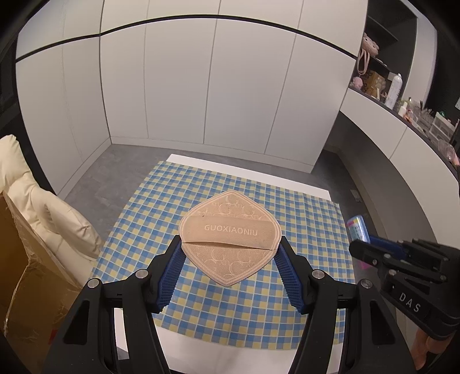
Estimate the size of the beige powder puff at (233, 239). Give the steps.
Physical size ≈ 6.0 cm
Opposite edges: (199, 203), (260, 269)
Apparent size = √((260 - 199)² + (269 - 203)²) = 90 px
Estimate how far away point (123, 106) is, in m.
1.072
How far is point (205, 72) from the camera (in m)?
0.906
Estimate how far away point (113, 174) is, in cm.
107.3
